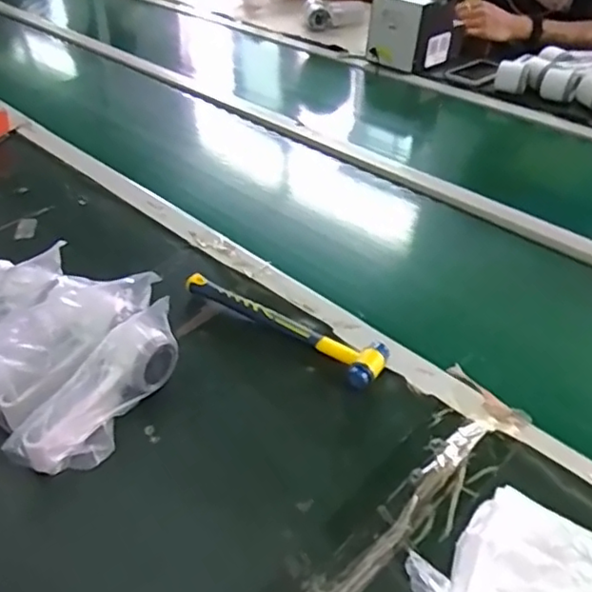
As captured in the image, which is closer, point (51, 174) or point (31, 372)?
point (31, 372)

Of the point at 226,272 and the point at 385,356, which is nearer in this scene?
the point at 385,356

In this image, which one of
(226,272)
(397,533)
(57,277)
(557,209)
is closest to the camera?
(397,533)

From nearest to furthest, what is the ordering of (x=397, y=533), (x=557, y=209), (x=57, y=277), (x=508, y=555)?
(x=508, y=555) → (x=397, y=533) → (x=57, y=277) → (x=557, y=209)

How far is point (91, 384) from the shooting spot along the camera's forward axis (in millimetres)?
569

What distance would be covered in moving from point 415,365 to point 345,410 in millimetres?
103

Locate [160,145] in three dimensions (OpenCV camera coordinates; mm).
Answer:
(-247, -275, 1097)

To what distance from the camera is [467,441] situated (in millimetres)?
598

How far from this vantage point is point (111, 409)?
0.588 meters

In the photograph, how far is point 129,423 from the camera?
59.9 cm

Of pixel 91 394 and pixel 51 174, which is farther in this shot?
pixel 51 174

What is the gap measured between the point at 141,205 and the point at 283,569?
576 millimetres

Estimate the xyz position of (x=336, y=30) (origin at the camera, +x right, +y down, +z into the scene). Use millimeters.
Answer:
(102, -672, 1545)

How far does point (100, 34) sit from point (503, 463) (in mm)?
1833

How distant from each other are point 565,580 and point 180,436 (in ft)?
1.067

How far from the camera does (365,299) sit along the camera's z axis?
3.469 feet

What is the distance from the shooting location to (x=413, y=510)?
54.2 centimetres

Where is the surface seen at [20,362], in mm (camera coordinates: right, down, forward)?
(-253, 61, 558)

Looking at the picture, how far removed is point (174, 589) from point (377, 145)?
4.370 ft

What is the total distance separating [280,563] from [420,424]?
192mm

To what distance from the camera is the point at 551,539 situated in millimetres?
471

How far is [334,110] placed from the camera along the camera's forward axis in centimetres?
217.1

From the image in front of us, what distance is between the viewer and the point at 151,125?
107.2 centimetres
